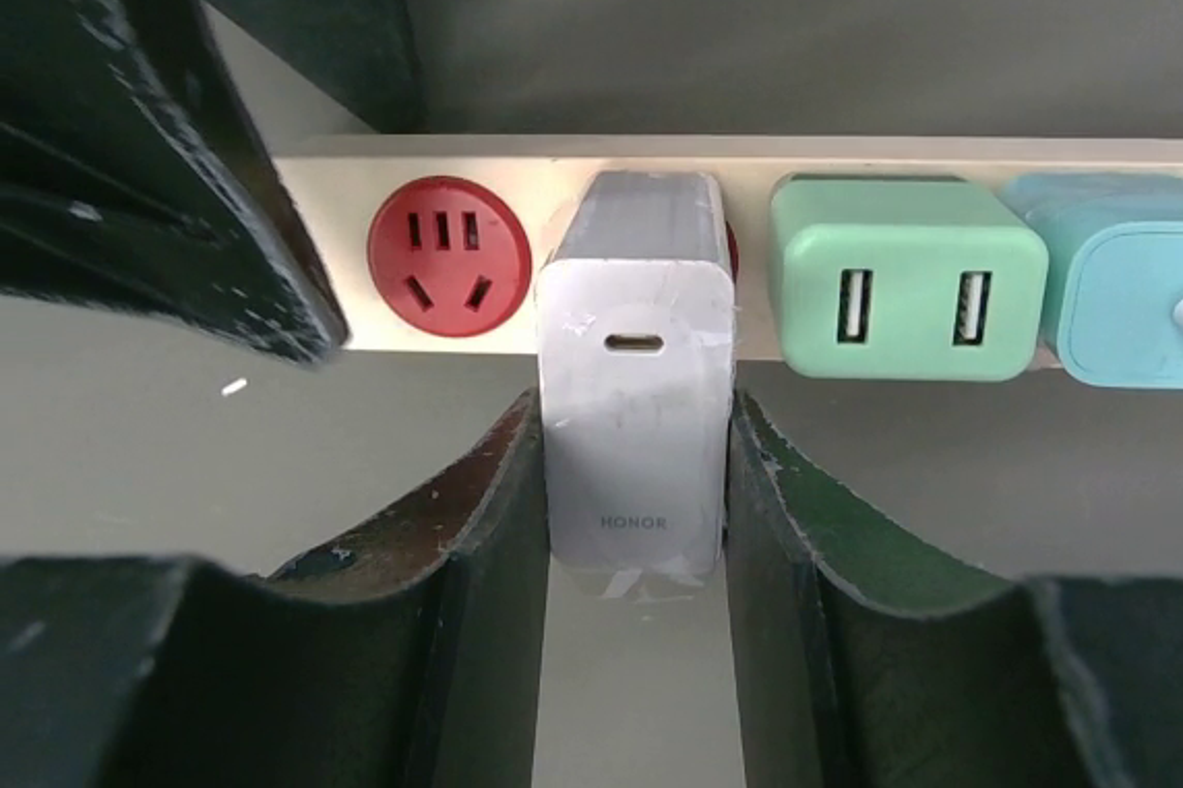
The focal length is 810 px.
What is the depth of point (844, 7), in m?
0.198
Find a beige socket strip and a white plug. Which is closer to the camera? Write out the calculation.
Beige socket strip: pixel (338, 183), depth ≈ 17.4 cm
White plug: pixel (635, 290), depth ≈ 11.6 cm
Depths: 11.6 < 17.4
Closer: white plug
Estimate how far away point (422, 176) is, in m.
0.173
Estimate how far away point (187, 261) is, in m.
0.131
